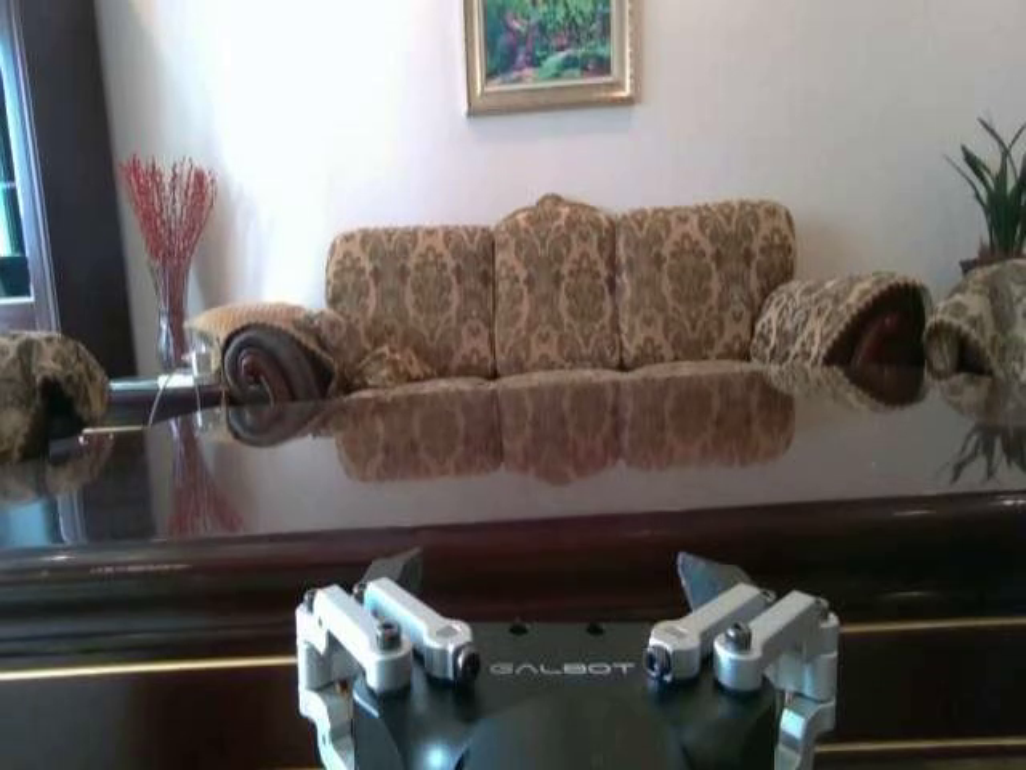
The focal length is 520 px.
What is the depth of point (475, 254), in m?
2.303
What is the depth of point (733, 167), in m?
2.501
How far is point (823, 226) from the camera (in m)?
2.495
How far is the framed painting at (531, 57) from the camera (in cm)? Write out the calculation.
Real size: about 81.0 cm
Edge pixels: (467, 57), (637, 57)
Apparent size = 637 - 467 = 170 px
Depth = focal length * real size / apparent size = 520 * 81.0 / 170 = 247.8 cm
